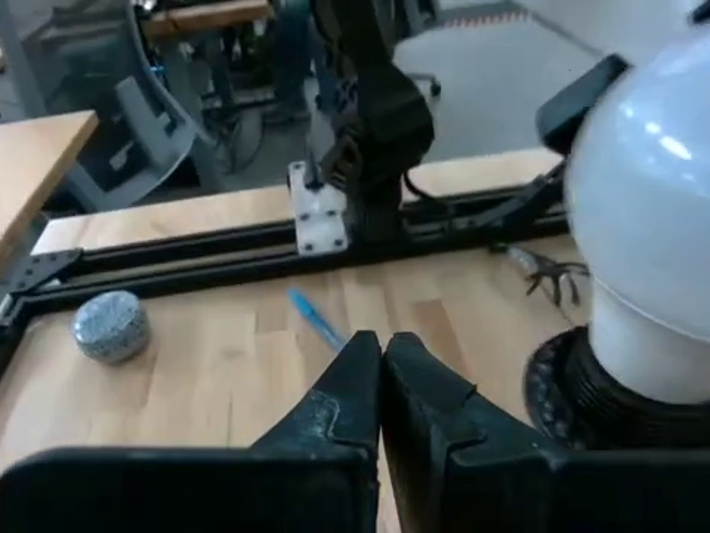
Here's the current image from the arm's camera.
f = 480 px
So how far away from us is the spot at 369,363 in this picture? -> Approximately 85 mm
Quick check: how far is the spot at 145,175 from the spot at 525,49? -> Approximately 2785 mm
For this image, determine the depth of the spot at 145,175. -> Approximately 1313 mm
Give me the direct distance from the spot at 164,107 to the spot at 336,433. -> Approximately 1580 mm
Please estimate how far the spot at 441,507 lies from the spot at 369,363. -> Approximately 28 mm
